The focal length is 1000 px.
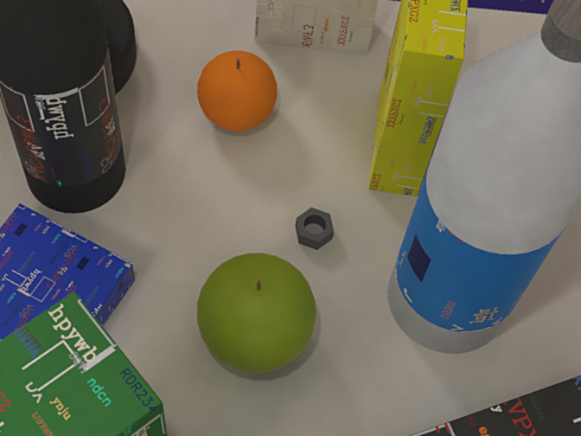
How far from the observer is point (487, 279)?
0.611 m

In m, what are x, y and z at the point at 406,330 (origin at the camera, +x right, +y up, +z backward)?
(0.083, -0.080, -0.717)

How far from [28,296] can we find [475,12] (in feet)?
1.488

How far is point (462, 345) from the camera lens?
703mm

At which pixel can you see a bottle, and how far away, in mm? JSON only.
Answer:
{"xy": [505, 179], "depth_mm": 518}

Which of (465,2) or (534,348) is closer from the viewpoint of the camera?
(465,2)

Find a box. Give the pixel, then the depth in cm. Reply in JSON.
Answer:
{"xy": [416, 91], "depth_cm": 66.4}

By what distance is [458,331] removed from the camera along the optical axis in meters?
0.681

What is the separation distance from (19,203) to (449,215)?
32.1cm

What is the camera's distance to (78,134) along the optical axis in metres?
0.666

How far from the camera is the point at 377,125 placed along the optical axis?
2.568 ft

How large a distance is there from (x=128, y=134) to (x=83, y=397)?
35.7 centimetres

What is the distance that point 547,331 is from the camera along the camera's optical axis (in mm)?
729

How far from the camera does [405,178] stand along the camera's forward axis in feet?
2.486

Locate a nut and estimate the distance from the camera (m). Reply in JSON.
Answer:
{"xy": [315, 219], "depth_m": 0.755}

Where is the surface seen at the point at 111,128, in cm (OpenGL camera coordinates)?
(-12.5, 6.3, -69.7)

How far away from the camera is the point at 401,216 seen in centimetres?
76.9

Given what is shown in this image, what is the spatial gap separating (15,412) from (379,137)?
14.66 inches
